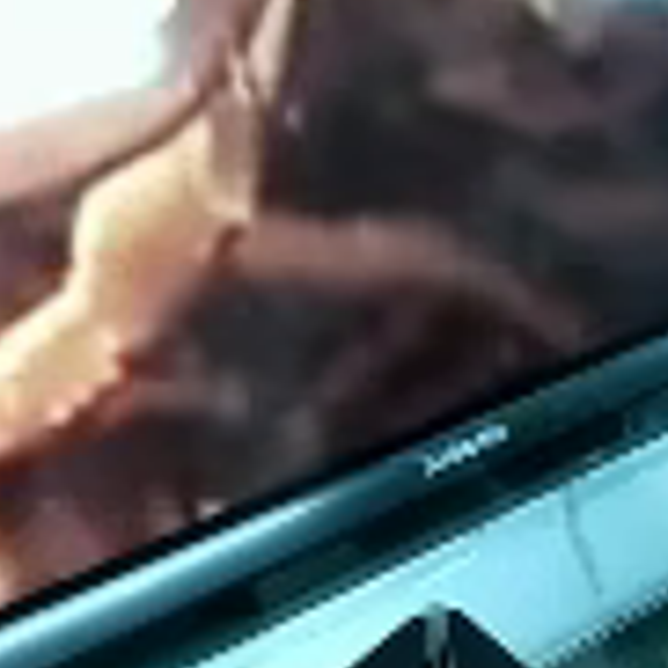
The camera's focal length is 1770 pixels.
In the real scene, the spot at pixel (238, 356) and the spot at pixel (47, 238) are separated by 5.4 centimeters, point to point.
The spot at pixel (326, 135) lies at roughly 44.9 centimeters from the camera.
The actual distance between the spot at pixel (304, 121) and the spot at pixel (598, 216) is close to 9.7 centimeters.
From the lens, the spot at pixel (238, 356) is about 42.4 centimeters away.
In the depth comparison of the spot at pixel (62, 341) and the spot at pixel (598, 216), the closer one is the spot at pixel (62, 341).
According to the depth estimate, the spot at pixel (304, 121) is 44.6 centimeters from the camera.
